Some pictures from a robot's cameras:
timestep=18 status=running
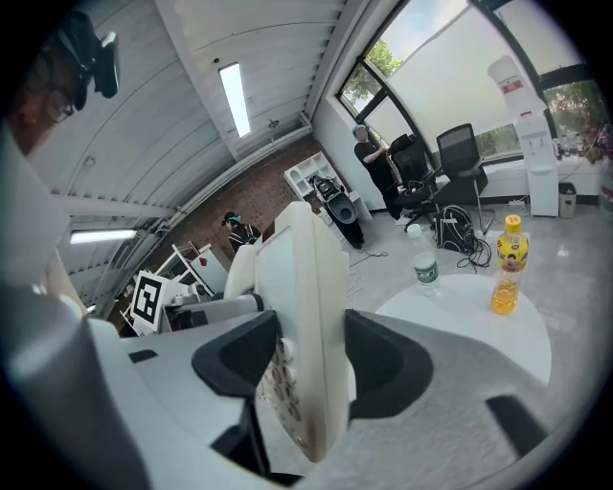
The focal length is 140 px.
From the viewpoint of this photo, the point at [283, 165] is 314 centimeters away.
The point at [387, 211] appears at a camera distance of 284 centimeters.
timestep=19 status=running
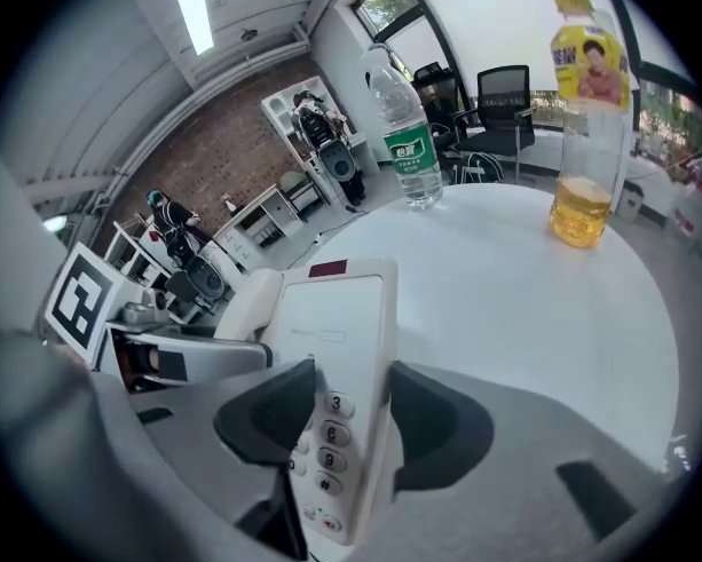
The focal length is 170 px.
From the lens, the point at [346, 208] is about 213 centimeters away.
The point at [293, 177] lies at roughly 255 centimeters from the camera.
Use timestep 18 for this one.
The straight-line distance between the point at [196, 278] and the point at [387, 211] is 407 centimeters.
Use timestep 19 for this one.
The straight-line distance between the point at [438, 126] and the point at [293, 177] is 224 centimeters.
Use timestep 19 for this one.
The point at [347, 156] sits 155 centimeters from the camera.
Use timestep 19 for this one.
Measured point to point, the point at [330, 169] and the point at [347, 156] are 23 centimeters apart.
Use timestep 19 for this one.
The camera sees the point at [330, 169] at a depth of 159 centimeters.
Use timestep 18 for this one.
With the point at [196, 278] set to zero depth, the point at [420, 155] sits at -87 centimeters.
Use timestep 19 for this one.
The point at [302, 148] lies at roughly 231 centimeters from the camera.
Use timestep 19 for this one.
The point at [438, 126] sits 131 centimeters from the camera.
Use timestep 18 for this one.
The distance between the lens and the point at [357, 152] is 189 centimeters.
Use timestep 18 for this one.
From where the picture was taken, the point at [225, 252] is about 300 centimeters away.
